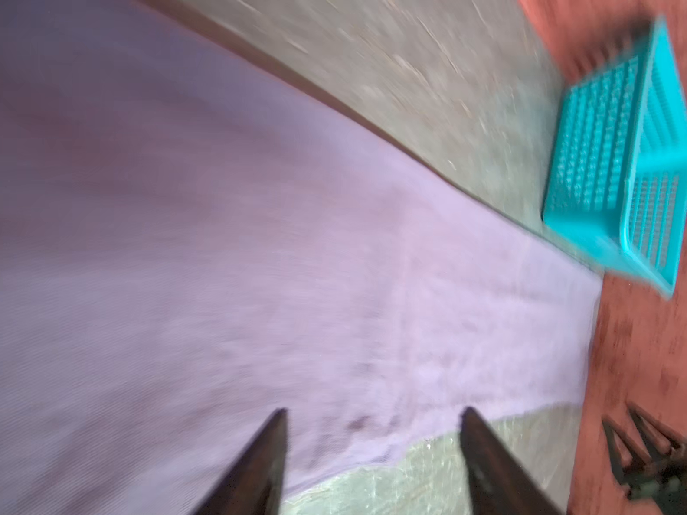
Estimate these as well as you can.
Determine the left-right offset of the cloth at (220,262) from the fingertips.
9.1 cm left, more or less.
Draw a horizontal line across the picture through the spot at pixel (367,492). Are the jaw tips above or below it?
The jaw tips appear above the spot at pixel (367,492) in the picture.
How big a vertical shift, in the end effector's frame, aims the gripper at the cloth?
Should be 0.8 cm up.
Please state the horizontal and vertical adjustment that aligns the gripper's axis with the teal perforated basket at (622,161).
Move the gripper 28.0 cm right and 3.0 cm up.
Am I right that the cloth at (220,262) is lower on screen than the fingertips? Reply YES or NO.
NO.
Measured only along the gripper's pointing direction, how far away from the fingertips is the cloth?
9.1 cm along the approach axis.
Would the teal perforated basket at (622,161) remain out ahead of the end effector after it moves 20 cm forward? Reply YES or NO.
YES.
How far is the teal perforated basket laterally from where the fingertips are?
28.0 cm right, more or less.
